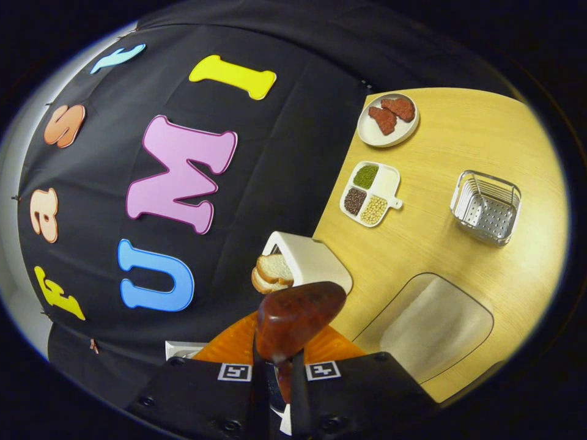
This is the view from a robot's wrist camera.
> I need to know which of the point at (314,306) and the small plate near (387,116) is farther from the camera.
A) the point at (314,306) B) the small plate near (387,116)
B
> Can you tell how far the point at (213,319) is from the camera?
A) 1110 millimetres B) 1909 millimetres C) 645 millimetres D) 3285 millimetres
C
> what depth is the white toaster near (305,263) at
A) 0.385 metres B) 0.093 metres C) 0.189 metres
A
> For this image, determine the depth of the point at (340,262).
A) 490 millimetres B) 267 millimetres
A
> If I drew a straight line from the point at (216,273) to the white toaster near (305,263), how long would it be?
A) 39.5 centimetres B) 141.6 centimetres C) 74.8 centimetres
A
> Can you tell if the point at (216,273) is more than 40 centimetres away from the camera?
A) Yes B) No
A
